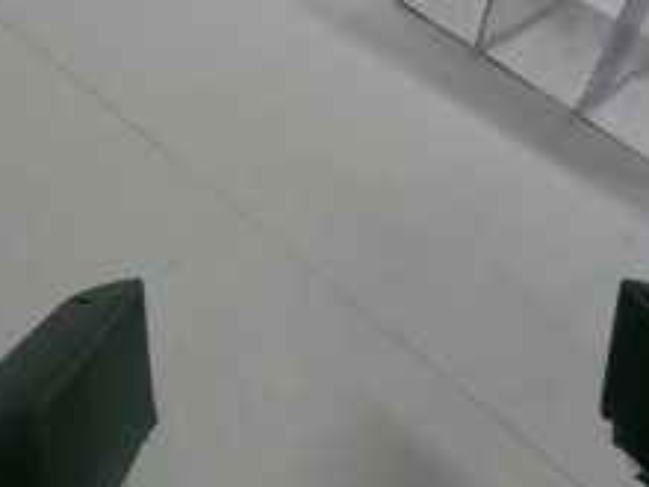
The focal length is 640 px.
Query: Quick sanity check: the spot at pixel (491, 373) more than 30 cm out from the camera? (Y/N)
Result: N
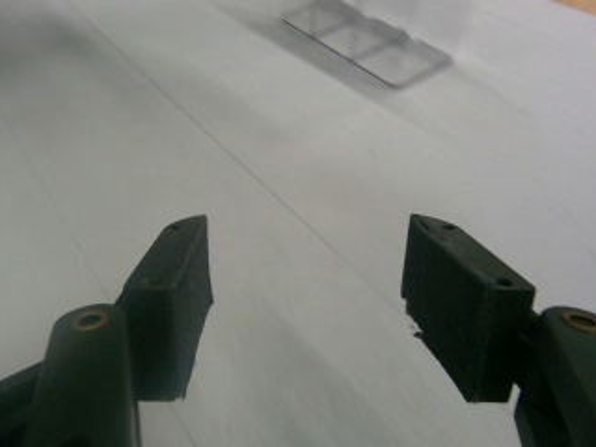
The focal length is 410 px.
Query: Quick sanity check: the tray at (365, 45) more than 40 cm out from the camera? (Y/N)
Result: N
